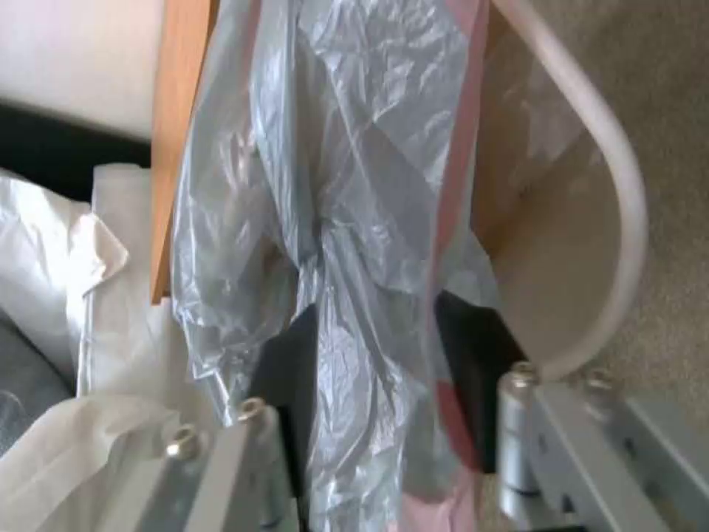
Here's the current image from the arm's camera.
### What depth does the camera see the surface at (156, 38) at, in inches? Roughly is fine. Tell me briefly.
In camera coordinates, the surface at (156, 38) has a depth of 24 in.

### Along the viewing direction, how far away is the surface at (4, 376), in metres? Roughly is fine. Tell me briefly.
The surface at (4, 376) has a depth from the camera of 0.54 m.

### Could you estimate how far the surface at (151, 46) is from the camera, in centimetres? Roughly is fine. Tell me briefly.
The depth of the surface at (151, 46) is 61 cm.

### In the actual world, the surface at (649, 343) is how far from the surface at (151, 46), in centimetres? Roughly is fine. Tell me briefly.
As the crow flies, the surface at (649, 343) to the surface at (151, 46) is 79 cm.

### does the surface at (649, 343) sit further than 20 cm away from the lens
yep

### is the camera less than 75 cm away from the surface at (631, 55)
yep

